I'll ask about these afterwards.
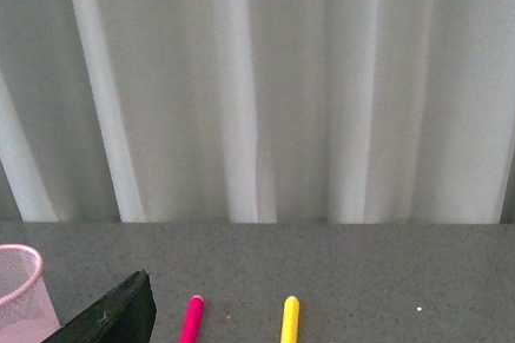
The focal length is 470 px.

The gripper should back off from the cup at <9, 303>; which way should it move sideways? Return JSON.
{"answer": "right"}
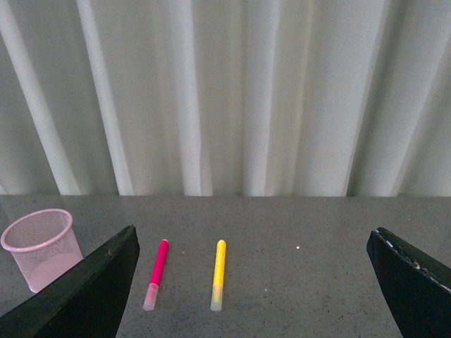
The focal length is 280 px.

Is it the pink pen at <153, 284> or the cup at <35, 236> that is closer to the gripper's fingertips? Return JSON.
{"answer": "pink pen"}
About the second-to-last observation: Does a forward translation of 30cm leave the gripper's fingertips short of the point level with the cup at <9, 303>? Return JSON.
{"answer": false}
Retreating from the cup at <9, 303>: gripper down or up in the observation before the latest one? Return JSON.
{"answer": "up"}
